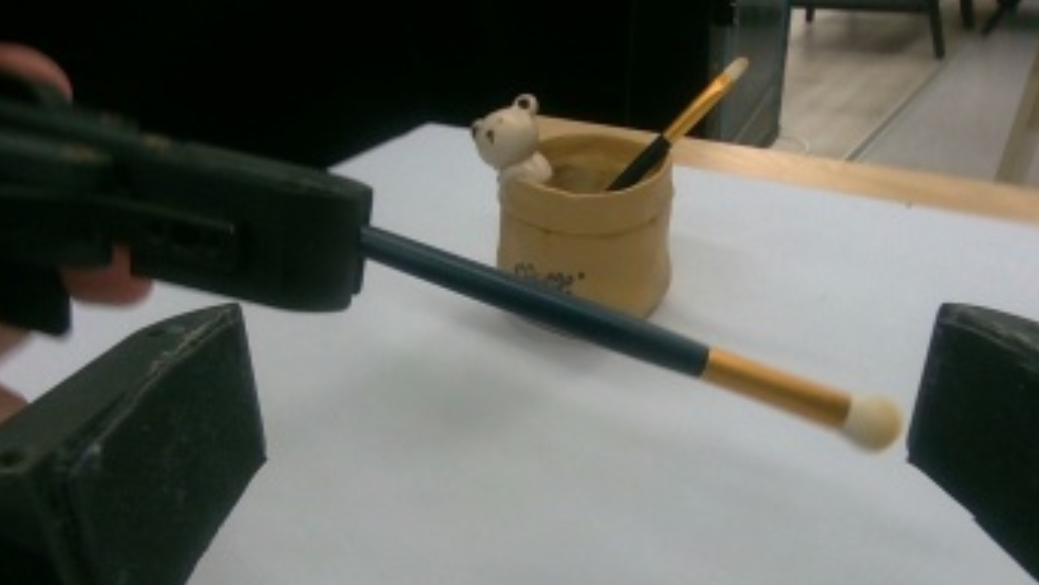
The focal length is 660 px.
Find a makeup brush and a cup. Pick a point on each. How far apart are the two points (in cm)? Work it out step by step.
Makeup brush: pixel (634, 171), depth ≈ 29.3 cm
Cup: pixel (580, 231), depth ≈ 27.5 cm
Gap across the image ≈ 3.9 cm
Depth gap = 29.3 - 27.5 = 1.8 cm
Distance = √(gap across the image² + depth gap²) = √(3.9² + 1.8²) = 4.3 cm
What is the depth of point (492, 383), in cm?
29.6
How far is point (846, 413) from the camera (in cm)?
13.9
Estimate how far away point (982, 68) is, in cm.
261.8
